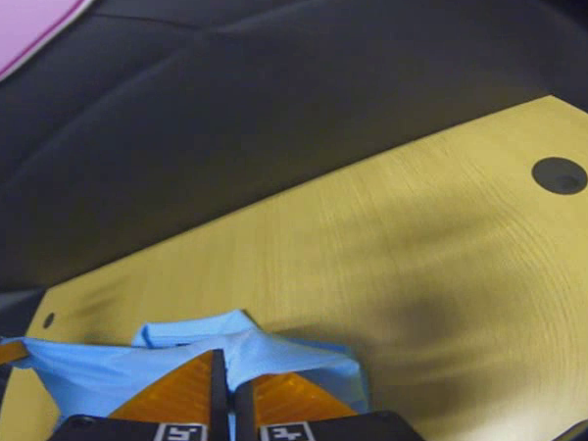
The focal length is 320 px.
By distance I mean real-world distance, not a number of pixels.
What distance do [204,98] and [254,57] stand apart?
2.42 inches

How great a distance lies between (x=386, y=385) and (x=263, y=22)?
31.6 centimetres

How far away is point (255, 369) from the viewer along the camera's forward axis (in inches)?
4.54

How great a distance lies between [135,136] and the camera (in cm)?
26.4

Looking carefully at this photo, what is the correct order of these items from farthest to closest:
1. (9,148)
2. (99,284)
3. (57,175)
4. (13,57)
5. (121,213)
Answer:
1. (99,284)
2. (121,213)
3. (57,175)
4. (9,148)
5. (13,57)

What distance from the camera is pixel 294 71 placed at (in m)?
0.24

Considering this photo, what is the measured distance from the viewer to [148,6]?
154mm

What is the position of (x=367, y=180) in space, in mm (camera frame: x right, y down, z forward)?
(91, -54, 369)

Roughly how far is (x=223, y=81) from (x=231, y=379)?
0.24 metres

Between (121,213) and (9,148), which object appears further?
(121,213)

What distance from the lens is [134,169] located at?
0.31 metres

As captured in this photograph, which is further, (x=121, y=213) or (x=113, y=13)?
(x=121, y=213)

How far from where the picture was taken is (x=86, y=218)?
359mm

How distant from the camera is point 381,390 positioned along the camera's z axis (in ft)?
0.63

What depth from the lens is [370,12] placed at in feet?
0.66

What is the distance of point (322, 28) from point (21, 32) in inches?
9.42

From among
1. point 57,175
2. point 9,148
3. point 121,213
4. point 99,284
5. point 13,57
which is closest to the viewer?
point 13,57

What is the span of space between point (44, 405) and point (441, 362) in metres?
0.61

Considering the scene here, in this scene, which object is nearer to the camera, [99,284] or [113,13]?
[113,13]

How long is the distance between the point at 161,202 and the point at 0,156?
216 millimetres

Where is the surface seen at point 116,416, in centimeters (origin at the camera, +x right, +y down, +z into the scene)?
(-5.0, 6.9, 6.6)

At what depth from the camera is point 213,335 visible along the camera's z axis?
290 mm

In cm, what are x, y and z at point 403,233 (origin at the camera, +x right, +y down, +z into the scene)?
(10.6, 1.4, 28.9)
